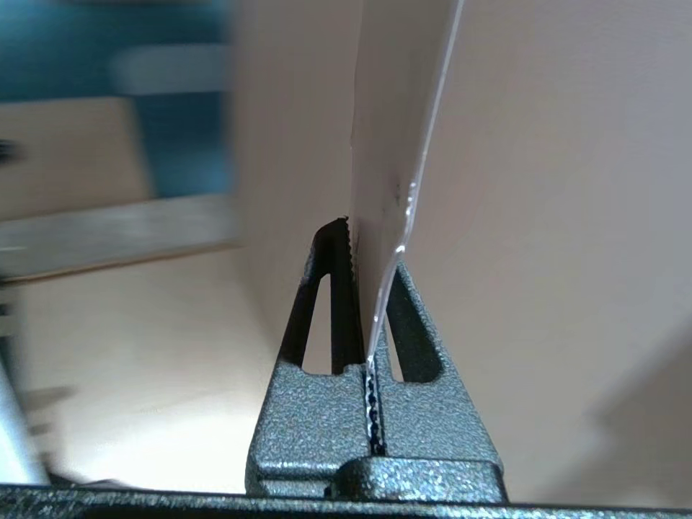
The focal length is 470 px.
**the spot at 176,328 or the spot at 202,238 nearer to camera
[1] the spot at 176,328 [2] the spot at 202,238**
1

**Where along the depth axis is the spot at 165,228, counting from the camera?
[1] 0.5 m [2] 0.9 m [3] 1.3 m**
3

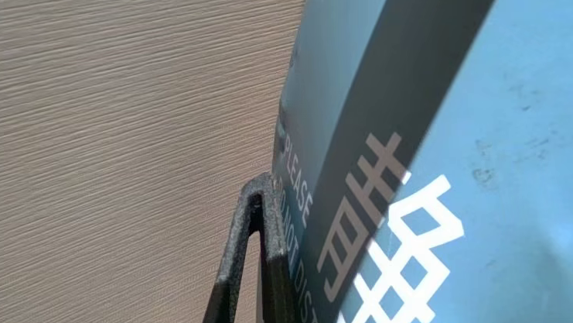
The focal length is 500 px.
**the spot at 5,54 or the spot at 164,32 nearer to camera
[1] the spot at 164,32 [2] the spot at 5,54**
2

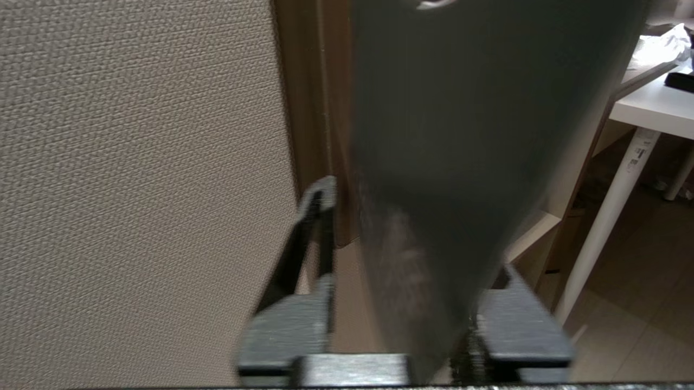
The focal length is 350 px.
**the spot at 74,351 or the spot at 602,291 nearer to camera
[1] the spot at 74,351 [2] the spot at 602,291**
1

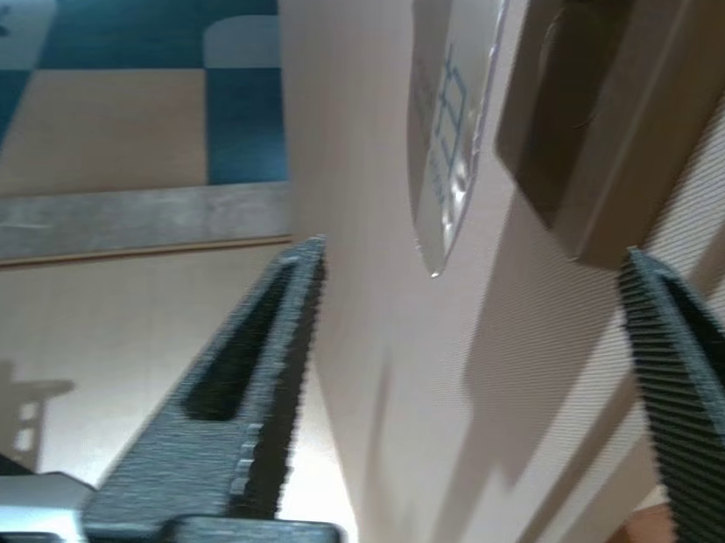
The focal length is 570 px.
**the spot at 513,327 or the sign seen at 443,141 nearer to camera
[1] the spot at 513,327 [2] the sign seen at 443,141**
2

